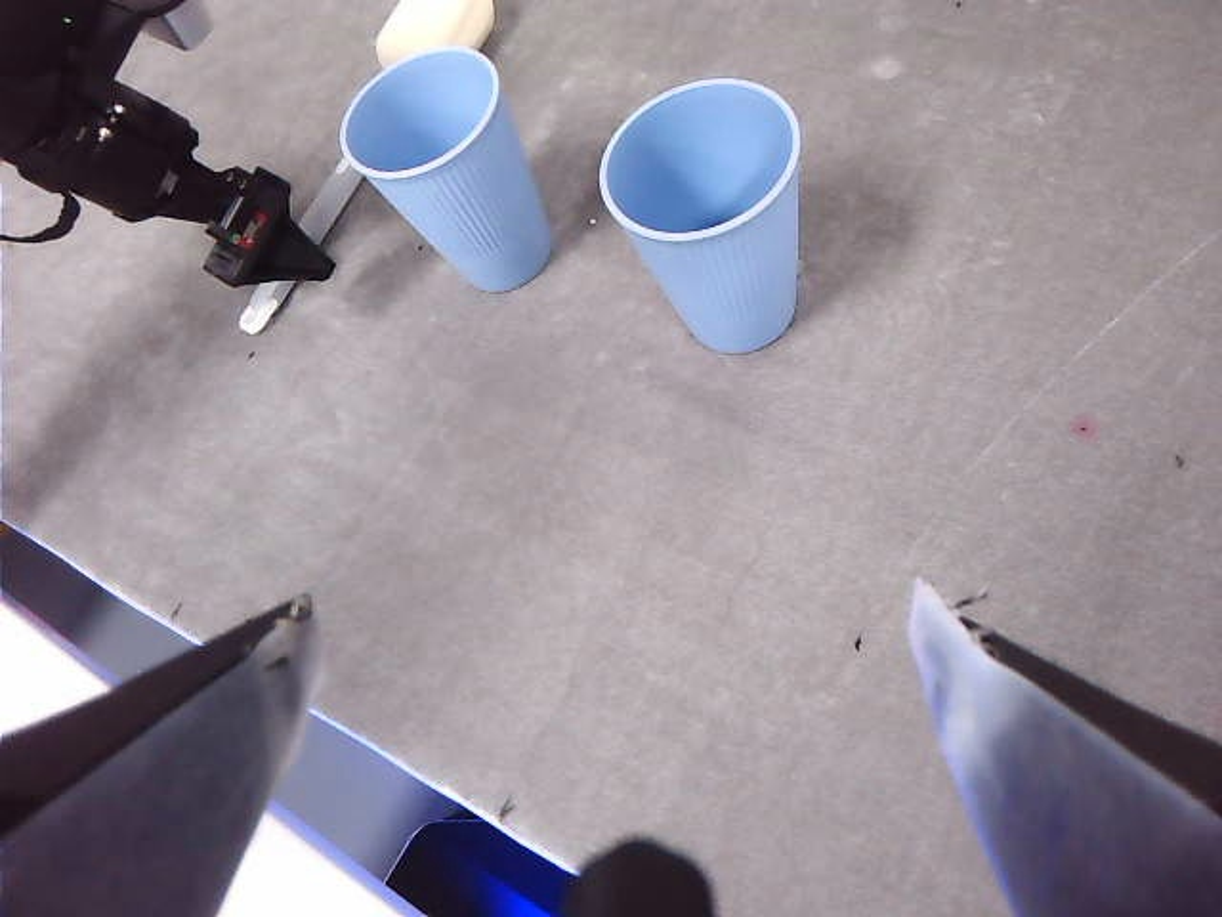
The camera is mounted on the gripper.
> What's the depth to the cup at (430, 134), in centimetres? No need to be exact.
45cm.
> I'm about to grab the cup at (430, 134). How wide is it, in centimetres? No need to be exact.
7cm.
